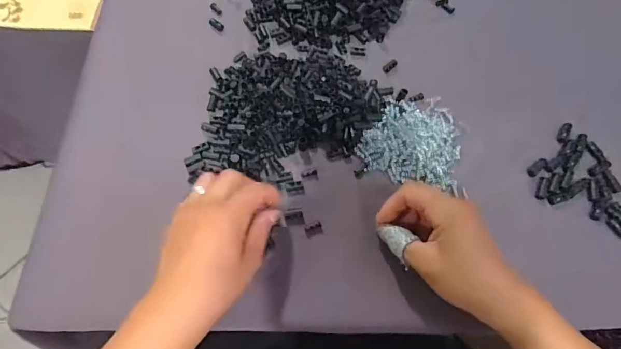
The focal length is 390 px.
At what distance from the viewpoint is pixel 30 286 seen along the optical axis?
370mm

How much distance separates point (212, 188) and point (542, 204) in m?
0.33

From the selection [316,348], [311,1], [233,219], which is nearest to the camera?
[233,219]

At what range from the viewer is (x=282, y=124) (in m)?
0.41

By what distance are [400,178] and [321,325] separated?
0.544 ft

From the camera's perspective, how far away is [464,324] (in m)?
0.34

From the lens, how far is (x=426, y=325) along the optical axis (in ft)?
1.15

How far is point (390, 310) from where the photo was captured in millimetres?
361

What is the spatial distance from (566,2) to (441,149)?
0.48 m

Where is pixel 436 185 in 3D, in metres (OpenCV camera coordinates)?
(0.129, 0.011, 0.404)

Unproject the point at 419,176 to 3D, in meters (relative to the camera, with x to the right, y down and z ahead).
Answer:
(0.112, 0.002, 0.408)

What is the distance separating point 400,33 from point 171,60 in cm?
33.3

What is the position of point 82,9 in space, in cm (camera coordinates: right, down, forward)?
(-30.7, -22.2, 53.0)

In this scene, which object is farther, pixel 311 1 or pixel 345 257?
pixel 311 1

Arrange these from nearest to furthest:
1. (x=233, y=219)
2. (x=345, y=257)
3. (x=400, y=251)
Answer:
(x=233, y=219) < (x=400, y=251) < (x=345, y=257)

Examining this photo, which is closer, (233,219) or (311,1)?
(233,219)

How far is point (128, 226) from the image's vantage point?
48.1 centimetres

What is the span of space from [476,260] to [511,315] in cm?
4.6

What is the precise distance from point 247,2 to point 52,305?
41.0cm

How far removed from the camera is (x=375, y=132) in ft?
1.37

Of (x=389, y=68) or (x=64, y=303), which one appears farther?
(x=389, y=68)

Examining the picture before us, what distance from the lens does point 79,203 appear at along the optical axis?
430mm

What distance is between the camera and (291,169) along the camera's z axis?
1.350 ft
